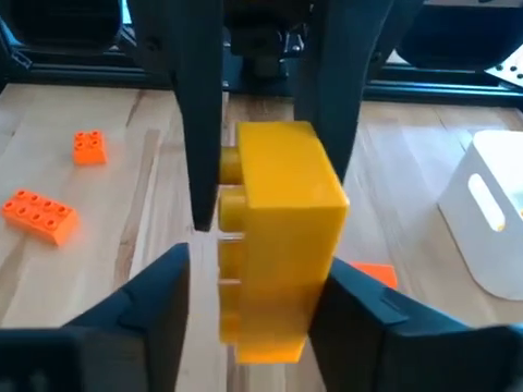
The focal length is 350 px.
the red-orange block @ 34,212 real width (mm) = 35
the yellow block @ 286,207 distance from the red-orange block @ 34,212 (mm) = 314
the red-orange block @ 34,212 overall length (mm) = 69
